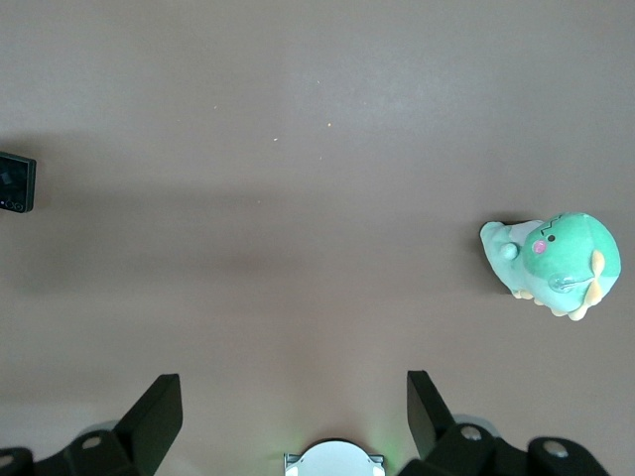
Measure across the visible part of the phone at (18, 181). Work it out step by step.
Actual size ≈ 8.6 cm
Opposite edges: (18, 156), (18, 212)
Size in the image = 212 - 156 = 56 px
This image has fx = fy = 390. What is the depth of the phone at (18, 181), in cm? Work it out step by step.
Distance from the camera = focal length · actual size / size in the image = 390 · 8.6 / 56 = 59.9 cm
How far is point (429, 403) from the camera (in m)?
0.12
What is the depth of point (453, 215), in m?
0.60
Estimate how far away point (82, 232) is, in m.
0.60
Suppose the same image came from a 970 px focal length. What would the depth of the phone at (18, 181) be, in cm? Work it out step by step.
Distance from the camera = focal length · actual size / size in the image = 970 · 8.6 / 56 = 149.0 cm
